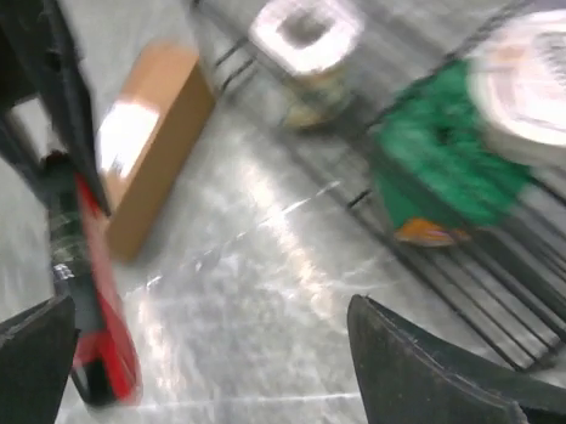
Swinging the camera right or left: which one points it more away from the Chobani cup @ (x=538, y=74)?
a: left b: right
a

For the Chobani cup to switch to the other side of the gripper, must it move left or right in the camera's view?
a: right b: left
b

